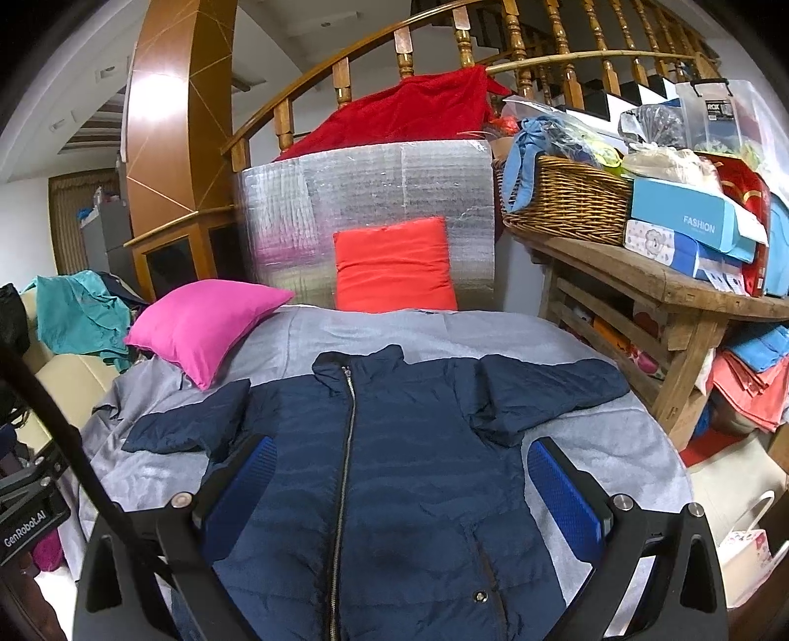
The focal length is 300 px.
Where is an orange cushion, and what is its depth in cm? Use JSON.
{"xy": [395, 267], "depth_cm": 98.0}
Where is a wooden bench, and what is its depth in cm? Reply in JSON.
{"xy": [641, 276], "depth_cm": 38.1}
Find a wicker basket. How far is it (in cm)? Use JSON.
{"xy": [562, 202], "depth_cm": 61.4}
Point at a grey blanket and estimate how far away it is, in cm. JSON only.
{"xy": [606, 444], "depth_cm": 37.6}
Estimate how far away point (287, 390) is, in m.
0.558
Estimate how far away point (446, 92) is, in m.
0.810
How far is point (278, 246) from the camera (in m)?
1.077
